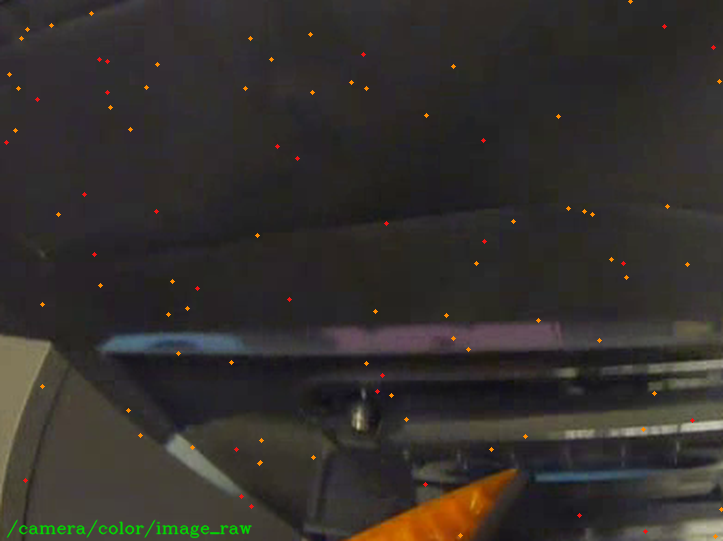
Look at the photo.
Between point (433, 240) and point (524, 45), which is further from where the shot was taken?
point (433, 240)
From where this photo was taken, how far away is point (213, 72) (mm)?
636 mm
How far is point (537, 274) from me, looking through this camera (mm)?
741 mm
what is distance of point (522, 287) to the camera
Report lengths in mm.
763 mm
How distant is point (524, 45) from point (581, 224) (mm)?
262 mm
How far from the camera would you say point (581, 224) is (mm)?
669 mm
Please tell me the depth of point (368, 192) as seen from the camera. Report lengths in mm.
705 mm
